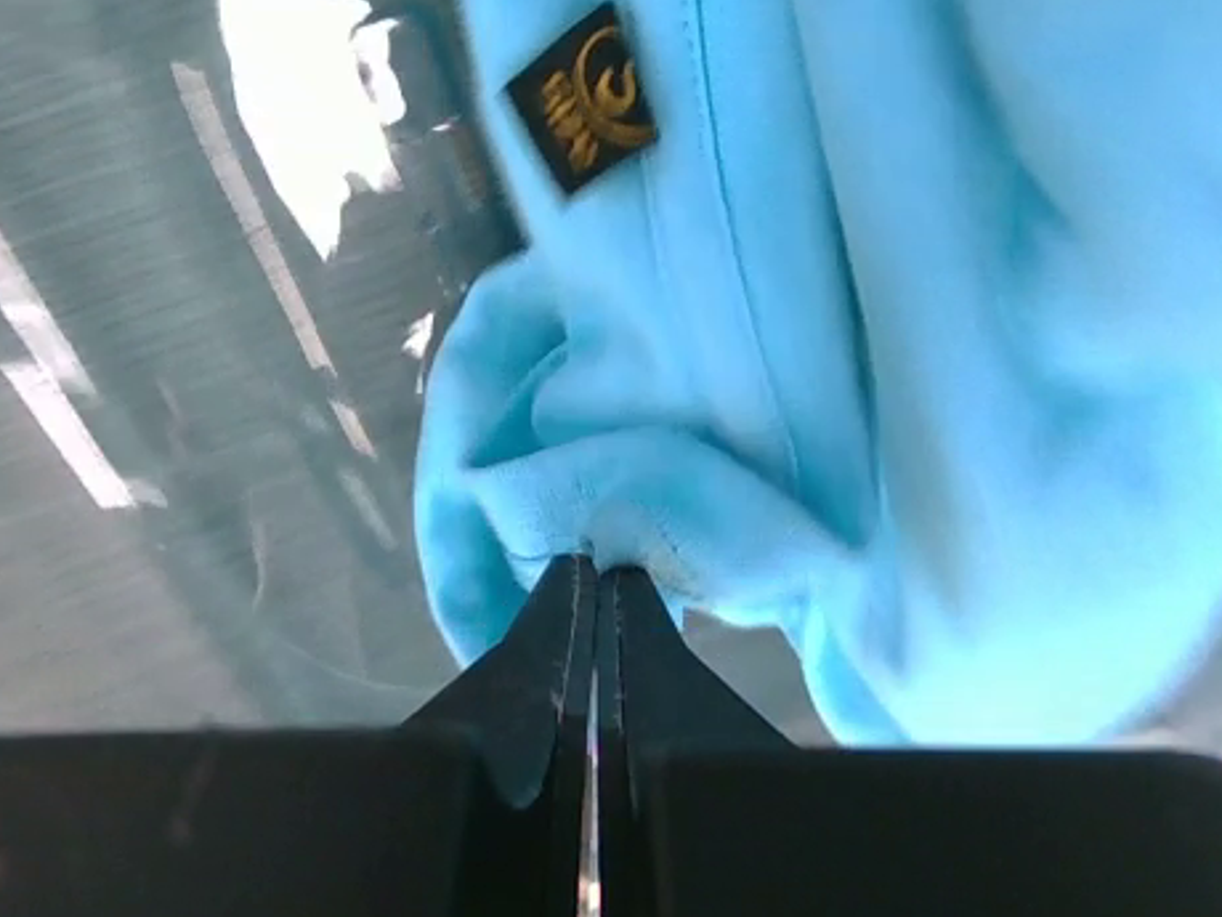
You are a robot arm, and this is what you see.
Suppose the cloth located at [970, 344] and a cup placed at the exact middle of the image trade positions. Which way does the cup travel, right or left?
right
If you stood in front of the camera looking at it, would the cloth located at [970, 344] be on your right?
no
